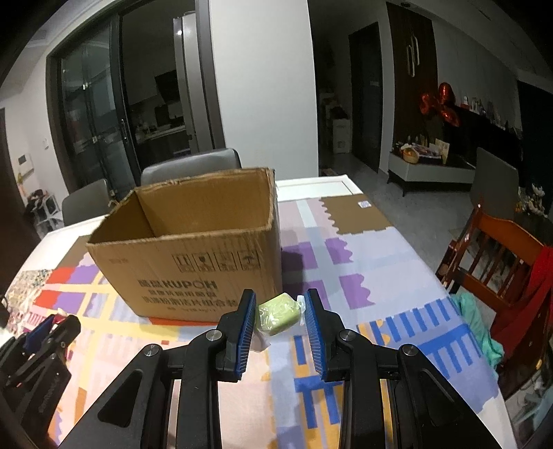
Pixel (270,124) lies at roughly 119 centimetres from the camera.
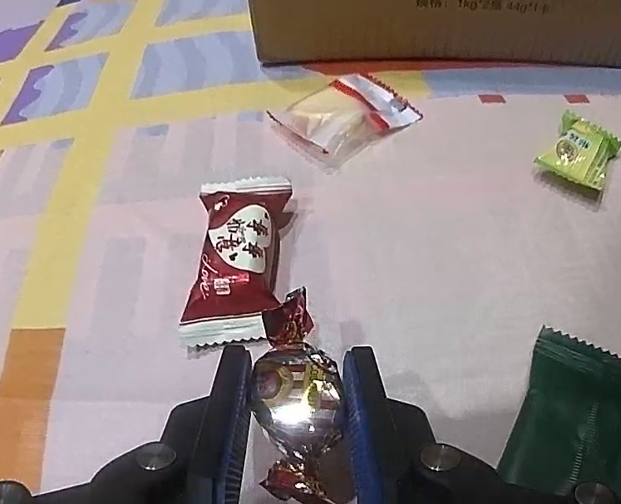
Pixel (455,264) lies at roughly 18 centimetres from the camera.
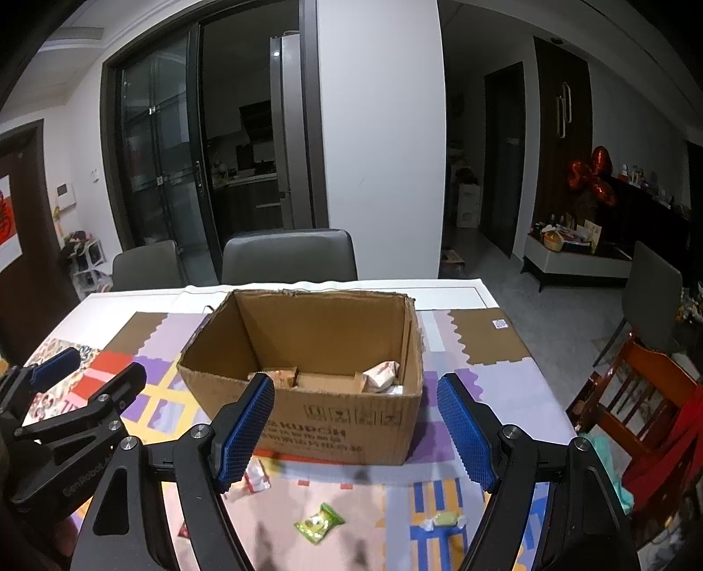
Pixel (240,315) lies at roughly 36 centimetres from the camera.
